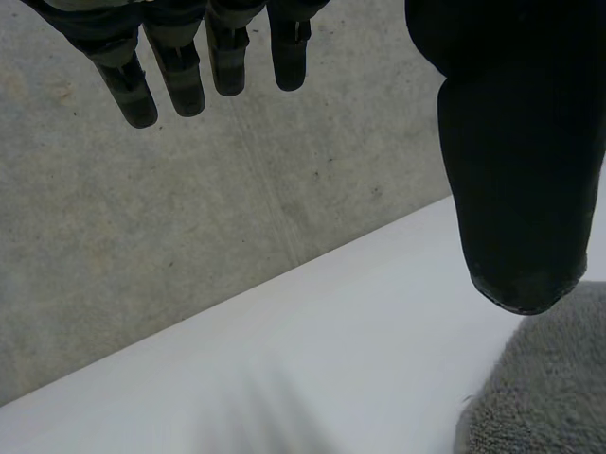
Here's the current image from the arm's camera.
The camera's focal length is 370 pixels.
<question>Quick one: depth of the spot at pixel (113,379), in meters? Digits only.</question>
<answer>0.536</answer>
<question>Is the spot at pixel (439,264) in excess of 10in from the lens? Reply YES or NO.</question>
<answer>YES</answer>
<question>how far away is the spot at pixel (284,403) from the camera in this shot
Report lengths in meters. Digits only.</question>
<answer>0.392</answer>
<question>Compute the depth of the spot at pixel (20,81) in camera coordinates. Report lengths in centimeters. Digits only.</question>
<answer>53.4</answer>
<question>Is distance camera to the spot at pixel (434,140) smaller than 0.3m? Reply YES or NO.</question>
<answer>NO</answer>
